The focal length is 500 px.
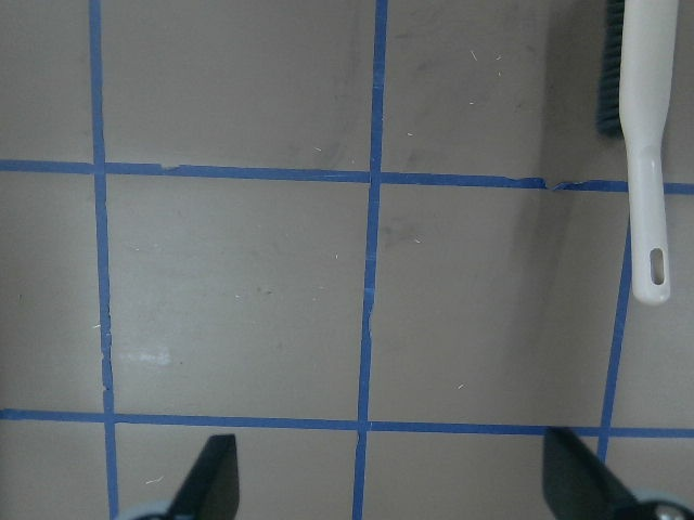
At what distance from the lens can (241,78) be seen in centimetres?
43.0

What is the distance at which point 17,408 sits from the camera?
483 millimetres

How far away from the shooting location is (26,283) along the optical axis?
0.461m

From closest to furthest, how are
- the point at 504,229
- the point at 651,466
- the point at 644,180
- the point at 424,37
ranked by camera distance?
the point at 644,180
the point at 424,37
the point at 504,229
the point at 651,466

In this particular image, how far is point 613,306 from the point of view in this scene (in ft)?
1.537

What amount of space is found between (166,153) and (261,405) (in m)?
0.250

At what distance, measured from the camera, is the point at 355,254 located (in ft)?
1.503

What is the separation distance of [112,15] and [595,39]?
16.10 inches

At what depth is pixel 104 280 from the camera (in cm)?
46.1

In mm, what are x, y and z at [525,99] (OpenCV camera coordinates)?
(153, -141, 435)

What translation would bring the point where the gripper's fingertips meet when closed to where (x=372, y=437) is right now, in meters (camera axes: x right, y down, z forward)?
(0.011, 0.113, 0.330)

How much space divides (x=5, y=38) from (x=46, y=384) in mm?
312

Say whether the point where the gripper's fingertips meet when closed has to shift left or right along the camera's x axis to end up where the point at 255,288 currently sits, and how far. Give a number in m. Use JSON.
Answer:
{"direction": "left", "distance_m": 0.098}

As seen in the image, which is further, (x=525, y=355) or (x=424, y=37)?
(x=525, y=355)

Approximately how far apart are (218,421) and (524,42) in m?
0.442

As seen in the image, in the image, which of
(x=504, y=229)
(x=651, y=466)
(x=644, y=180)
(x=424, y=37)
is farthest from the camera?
(x=651, y=466)

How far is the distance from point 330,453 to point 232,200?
0.261 metres

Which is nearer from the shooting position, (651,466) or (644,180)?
(644,180)

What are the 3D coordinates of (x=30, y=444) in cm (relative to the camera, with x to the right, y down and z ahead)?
(-31.1, 17.9, 49.0)

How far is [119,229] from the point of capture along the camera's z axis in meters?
0.453

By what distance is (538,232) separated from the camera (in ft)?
1.495

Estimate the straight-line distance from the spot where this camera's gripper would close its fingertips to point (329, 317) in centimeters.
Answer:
31.0

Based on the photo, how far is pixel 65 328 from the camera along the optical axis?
0.469 metres

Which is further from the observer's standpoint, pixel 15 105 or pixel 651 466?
pixel 651 466

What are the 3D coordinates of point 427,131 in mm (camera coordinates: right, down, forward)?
(69, -114, 439)

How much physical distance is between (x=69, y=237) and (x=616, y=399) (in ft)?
1.753

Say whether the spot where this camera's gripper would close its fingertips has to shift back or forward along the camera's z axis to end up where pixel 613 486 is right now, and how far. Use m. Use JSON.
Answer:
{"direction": "back", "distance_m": 0.048}
